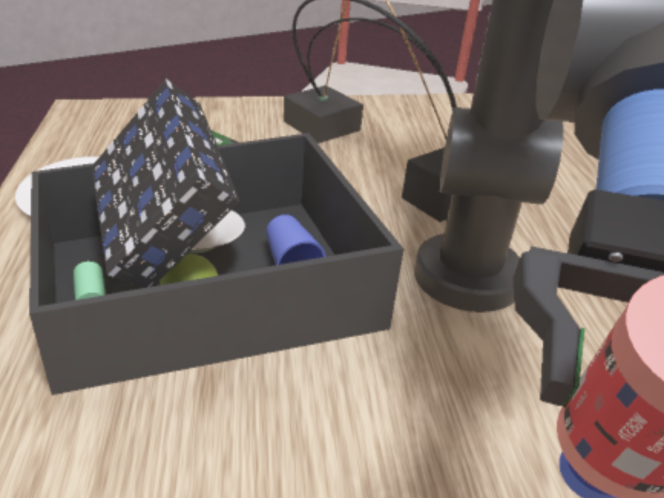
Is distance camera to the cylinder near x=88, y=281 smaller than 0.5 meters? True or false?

false

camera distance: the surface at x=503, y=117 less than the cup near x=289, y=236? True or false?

true

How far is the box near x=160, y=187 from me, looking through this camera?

about 0.645 meters

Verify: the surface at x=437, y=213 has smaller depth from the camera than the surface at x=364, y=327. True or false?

false

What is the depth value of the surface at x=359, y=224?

about 0.791 meters

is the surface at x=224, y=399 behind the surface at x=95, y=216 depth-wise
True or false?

false

